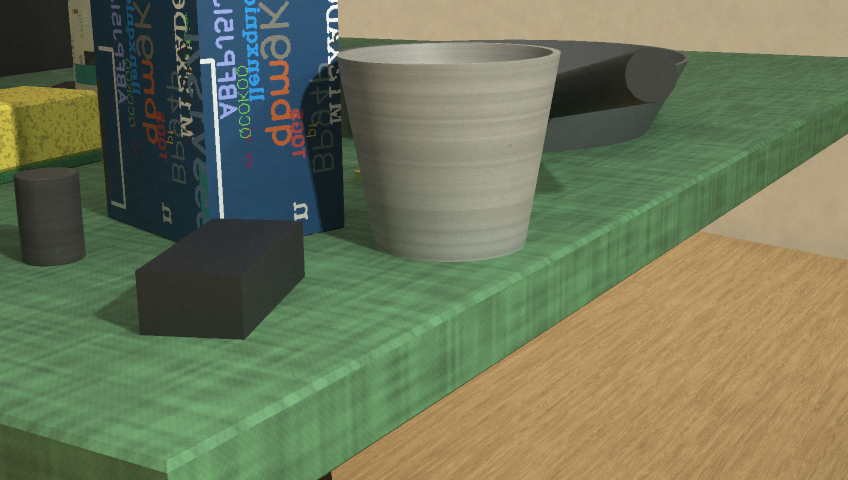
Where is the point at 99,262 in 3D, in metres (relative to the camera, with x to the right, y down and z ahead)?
(-0.125, 0.009, 0.453)

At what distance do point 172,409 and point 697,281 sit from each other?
3463 millimetres

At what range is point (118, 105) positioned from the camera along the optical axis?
1.632 ft

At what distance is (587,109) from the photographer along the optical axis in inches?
21.36

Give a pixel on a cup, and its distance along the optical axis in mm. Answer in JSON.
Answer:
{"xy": [449, 143], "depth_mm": 427}

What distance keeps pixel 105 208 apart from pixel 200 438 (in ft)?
0.90

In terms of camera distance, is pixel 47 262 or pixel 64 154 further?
pixel 64 154

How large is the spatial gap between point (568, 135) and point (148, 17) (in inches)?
10.88

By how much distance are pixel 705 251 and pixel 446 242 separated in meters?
3.67

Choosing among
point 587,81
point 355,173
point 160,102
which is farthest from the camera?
point 355,173

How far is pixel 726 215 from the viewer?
416.4 cm

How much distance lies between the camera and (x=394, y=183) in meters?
0.44

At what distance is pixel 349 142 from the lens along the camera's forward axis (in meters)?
0.71

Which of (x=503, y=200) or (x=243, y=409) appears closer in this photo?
(x=243, y=409)

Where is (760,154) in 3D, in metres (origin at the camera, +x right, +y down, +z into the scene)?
(0.195, -0.050, 0.683)

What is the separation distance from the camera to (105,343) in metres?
0.36

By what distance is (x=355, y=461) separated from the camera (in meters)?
2.44

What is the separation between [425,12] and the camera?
5.07 metres
